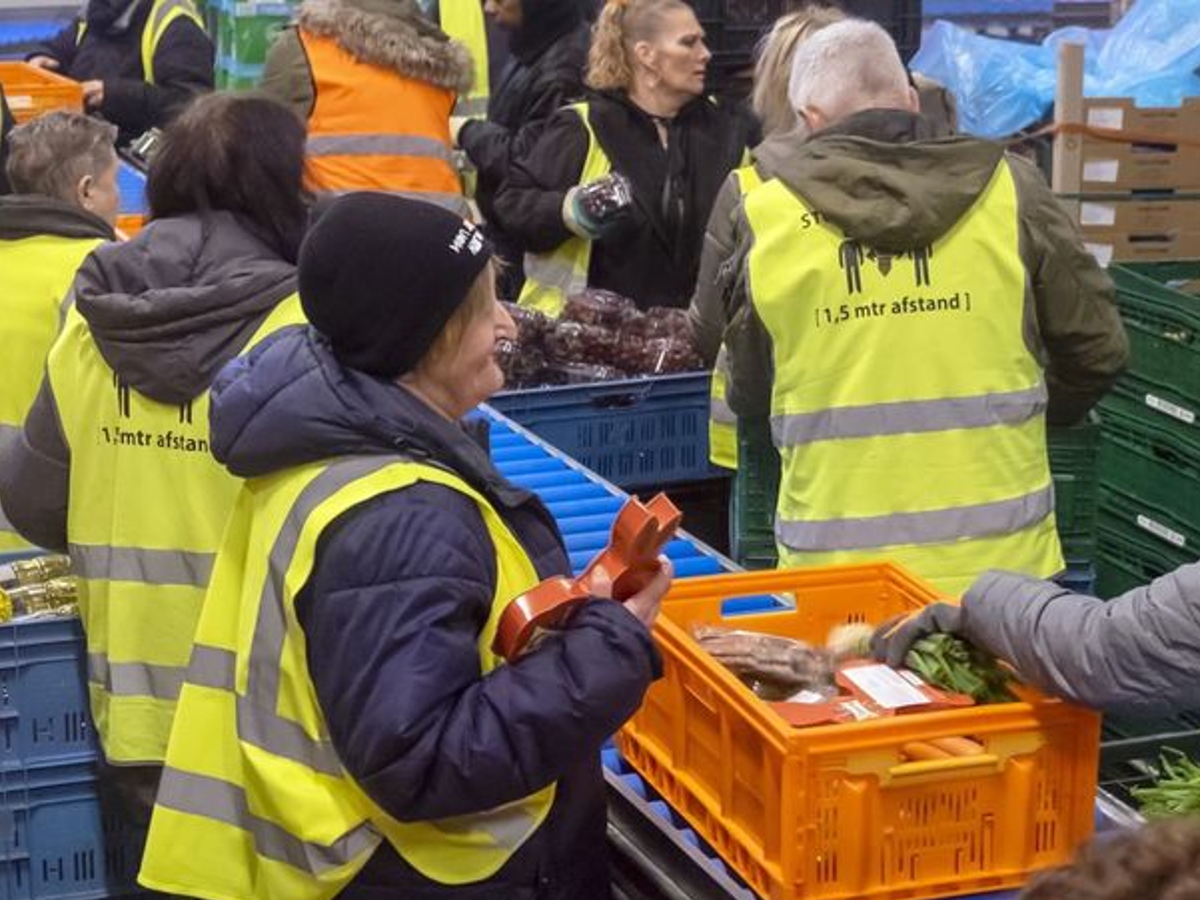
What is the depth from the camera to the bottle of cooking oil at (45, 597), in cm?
441.8
